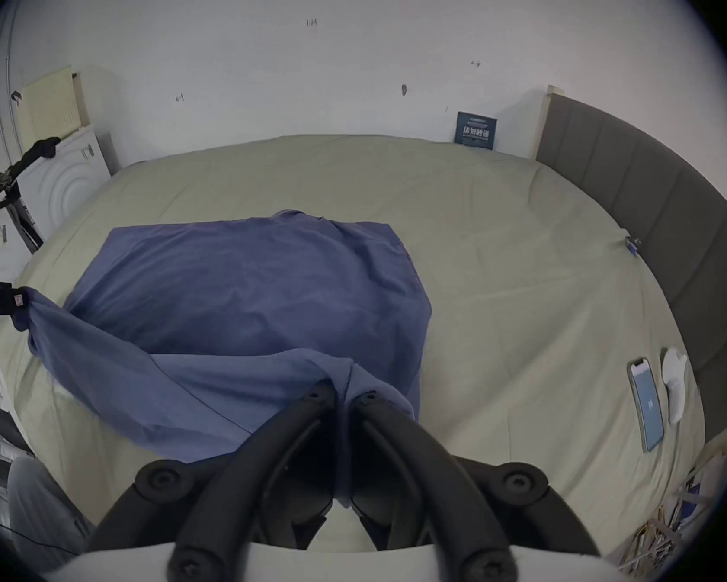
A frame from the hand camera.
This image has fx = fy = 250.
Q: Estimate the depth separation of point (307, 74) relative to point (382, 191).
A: The distance from the camera to point (307, 74) exceeds that to point (382, 191) by 203 mm.
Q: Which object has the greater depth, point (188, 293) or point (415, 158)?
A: Measured from the camera, the farther of point (188, 293) and point (415, 158) is point (415, 158).
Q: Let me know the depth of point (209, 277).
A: The estimated depth of point (209, 277) from the camera is 284 mm.
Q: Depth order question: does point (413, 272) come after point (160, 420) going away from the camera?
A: yes
